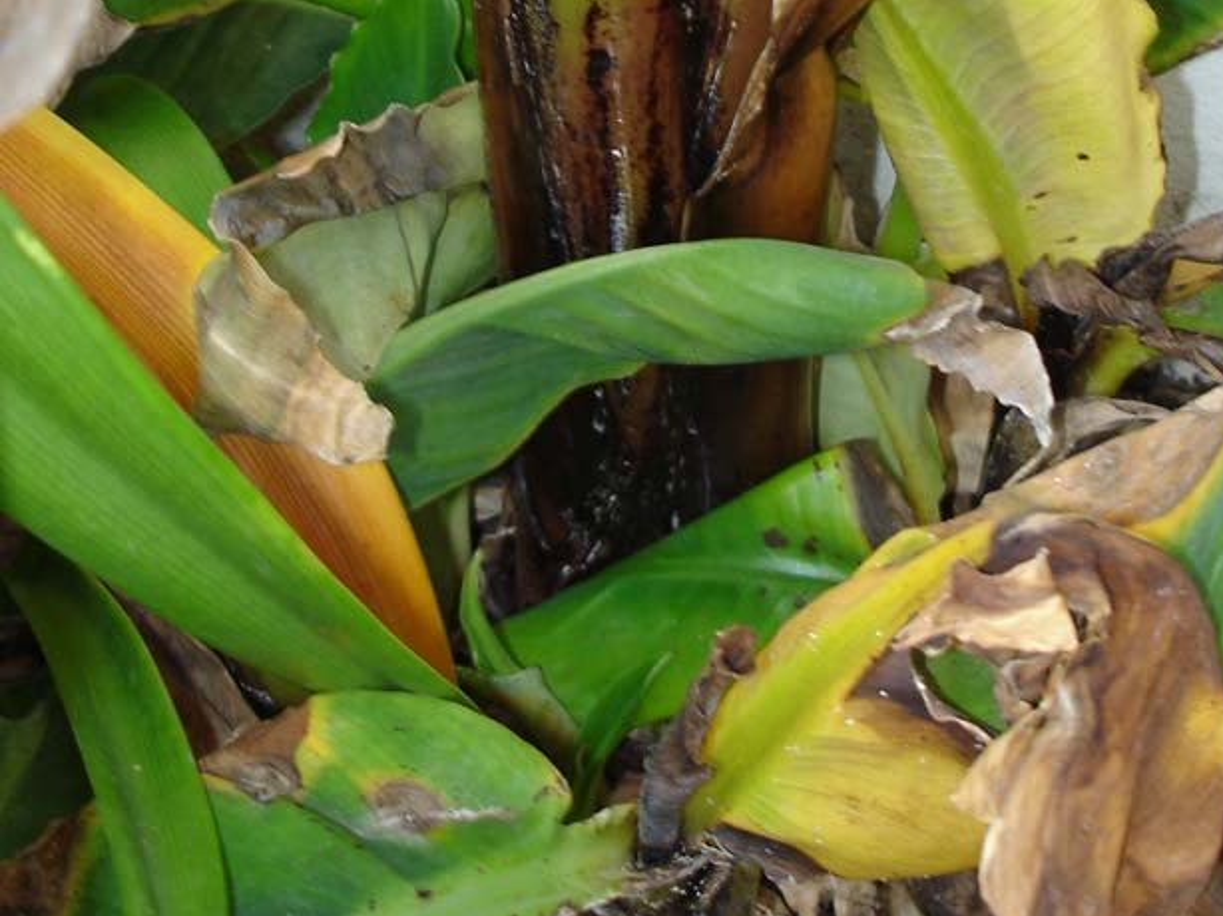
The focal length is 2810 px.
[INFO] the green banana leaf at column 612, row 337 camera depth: 95.4 cm
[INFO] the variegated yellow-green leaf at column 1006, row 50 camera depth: 106.5 cm
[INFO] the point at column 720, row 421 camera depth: 107.5 cm
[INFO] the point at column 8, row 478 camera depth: 86.3 cm
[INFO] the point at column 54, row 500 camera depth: 86.9 cm
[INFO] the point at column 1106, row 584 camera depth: 86.3 cm
